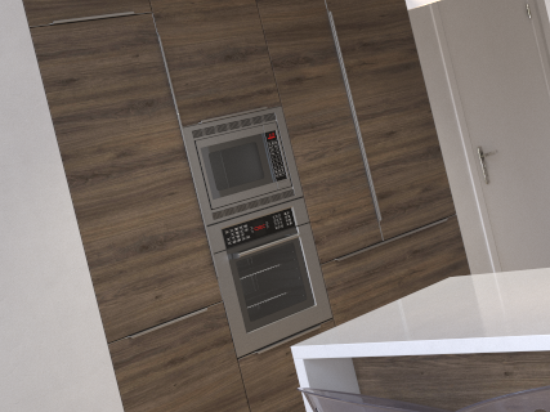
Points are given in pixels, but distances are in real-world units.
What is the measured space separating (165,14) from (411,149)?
5.23 feet

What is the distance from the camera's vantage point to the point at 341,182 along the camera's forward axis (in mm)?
5423

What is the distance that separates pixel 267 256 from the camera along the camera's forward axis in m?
11.6

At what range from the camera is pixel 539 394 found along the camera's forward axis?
8.48ft

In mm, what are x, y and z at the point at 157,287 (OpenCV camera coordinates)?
(-469, 327, 4645)

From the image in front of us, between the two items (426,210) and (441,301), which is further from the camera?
(426,210)

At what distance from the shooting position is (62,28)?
448 cm

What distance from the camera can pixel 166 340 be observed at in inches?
183

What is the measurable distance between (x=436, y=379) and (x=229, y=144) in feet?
17.4

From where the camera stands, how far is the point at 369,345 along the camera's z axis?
3231 millimetres

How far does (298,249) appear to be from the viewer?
867 centimetres

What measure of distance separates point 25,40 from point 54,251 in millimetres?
809

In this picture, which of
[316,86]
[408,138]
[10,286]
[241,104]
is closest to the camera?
[10,286]

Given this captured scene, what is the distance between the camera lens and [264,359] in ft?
16.3

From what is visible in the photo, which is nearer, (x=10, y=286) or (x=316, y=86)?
(x=10, y=286)

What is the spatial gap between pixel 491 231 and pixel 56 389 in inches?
108

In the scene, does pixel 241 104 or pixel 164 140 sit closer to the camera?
pixel 164 140

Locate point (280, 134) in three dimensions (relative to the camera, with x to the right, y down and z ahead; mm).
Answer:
(24, -326, 5193)

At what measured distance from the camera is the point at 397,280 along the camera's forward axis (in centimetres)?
560

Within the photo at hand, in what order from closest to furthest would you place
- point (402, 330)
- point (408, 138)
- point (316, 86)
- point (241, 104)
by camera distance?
1. point (402, 330)
2. point (241, 104)
3. point (316, 86)
4. point (408, 138)

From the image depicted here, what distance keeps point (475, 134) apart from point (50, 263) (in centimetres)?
272

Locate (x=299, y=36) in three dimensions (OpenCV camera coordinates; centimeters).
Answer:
(12, -80, 535)

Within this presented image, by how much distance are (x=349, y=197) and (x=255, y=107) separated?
2.25ft
